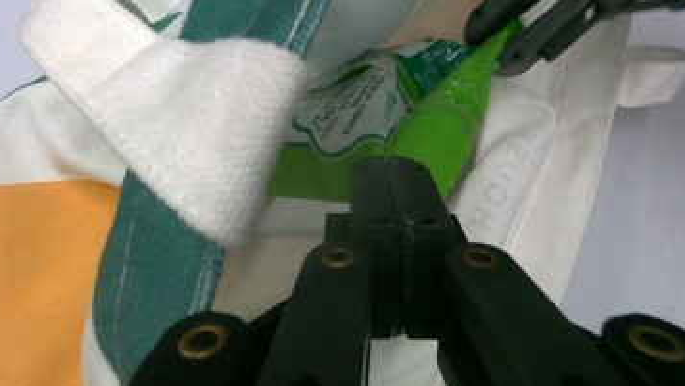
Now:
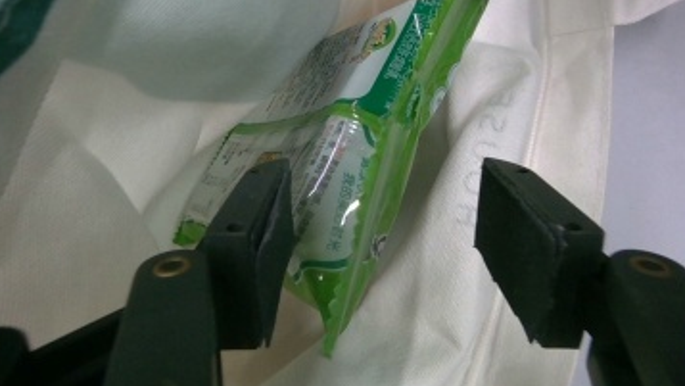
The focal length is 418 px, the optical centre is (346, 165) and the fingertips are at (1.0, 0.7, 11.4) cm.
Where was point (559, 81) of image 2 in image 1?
[563, 137]
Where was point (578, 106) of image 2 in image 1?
[575, 160]
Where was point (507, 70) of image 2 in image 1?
[535, 113]
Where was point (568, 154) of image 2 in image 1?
[562, 195]
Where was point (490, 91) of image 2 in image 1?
[518, 126]
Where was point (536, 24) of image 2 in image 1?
[554, 86]
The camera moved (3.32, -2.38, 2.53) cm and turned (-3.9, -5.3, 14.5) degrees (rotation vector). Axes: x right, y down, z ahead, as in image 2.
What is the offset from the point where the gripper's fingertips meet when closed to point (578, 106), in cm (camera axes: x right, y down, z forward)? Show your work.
Match in image 1: (575, 160)
Lens distortion: small
With the camera's turn undone = (575, 160) rotated by (3.9, 5.3, -14.5) degrees = (617, 65)
Parallax in y = 65 - 106 = -41 px
Pixels from centre = 65 - 165 = -100 px
Depth = (focal length * move down - pixels from centre * move ahead) / parallax = (418 * (-2.38) - (-100) * 2.53) / (-41) = (-994.84 - (-253)) / (-41) = -741.84 / (-41) = 18.1 cm
Right of the camera = (x - centre x) * depth / focal length = (578 - 346) * 18.1 / 418 = 10.0 cm
Down from the camera = (y - centre y) * depth / focal length = (106 - 165) * 18.1 / 418 = -2.6 cm
Offset = (right, down, depth) - fingertips = (10.0, -2.6, 18.1) - (1.0, 0.7, 11.4) = (9.0, -3.3, 6.7) cm
If I closed now, would that point be between the fingertips? no
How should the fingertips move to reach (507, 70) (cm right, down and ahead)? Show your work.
Match in image 1: (535, 113)
Lens distortion: small
With the camera's turn undone = (535, 113) rotated by (3.9, 5.3, -14.5) degrees = (562, 27)
Parallax in x = 562 - 507 = 55 px
Pixels from centre = 562 - 346 = 216 px
Depth = (focal length * move right - pixels from centre * move ahead) / parallax = (418 * 3.32 - 216 * 2.53) / 55 = (1387.76 - 546.48) / 55 = 841.28 / 55 = 15.3 cm
Right of the camera = (x - centre x) * depth / focal length = (507 - 346) * 15.3 / 418 = 5.9 cm
Down from the camera = (y - centre y) * depth / focal length = (70 - 165) * 15.3 / 418 = -3.5 cm
Offset = (right, down, depth) - fingertips = (5.9, -3.5, 15.3) - (1.0, 0.7, 11.4) = (4.9, -4.2, 3.9) cm
If I closed now, would that point be between the fingertips? no
